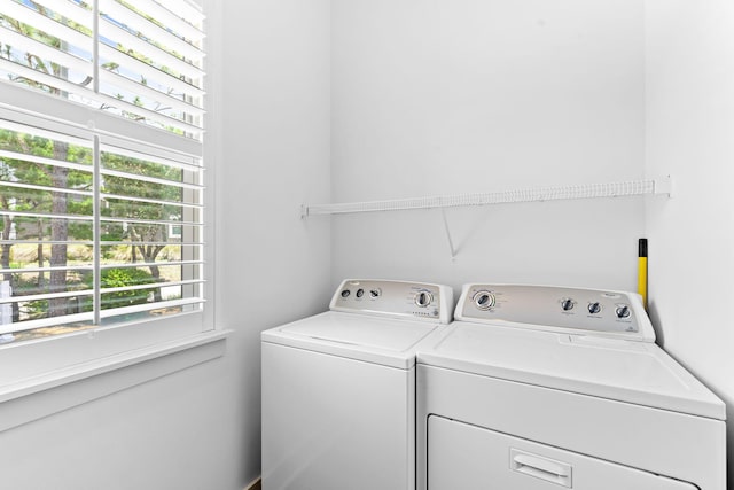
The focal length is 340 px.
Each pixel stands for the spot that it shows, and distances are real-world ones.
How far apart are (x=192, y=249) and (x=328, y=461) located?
0.96m

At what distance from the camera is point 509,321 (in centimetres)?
144

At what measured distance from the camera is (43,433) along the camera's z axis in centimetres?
91

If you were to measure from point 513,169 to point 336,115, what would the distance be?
111cm

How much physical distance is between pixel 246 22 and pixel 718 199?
180 cm

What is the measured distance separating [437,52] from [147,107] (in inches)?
56.2

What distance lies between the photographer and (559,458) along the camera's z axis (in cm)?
93

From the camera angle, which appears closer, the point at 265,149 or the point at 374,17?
the point at 265,149

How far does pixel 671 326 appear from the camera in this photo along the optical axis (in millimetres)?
1158

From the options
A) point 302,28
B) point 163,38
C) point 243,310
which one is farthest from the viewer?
point 302,28

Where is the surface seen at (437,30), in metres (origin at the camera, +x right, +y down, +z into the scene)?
(0.38, -1.15, 1.83)

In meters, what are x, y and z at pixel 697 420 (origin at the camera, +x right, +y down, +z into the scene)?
(0.77, 0.41, 0.79)

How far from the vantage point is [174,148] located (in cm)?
123

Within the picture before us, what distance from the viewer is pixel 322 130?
6.80 ft

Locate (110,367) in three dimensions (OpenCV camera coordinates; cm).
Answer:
(-76, 37, 101)

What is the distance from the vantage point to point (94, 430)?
3.33 ft

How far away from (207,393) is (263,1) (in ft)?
5.78

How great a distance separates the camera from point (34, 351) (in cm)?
90

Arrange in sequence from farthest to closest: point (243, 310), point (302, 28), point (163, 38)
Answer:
1. point (302, 28)
2. point (243, 310)
3. point (163, 38)

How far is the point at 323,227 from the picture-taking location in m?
2.06

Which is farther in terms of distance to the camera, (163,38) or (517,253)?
(517,253)

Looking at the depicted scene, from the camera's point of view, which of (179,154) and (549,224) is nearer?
(179,154)

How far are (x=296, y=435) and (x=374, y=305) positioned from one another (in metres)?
0.66
